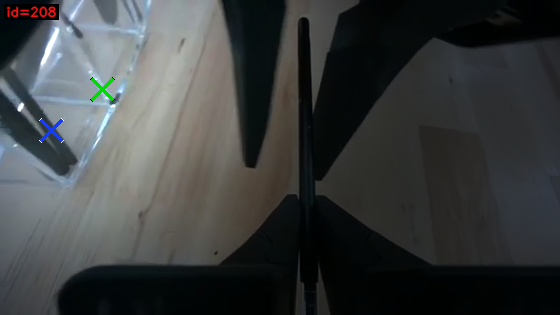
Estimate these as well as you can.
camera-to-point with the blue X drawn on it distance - 0.176 m.
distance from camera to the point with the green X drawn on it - 0.193 m.
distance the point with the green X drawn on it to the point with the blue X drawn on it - 0.040 m.
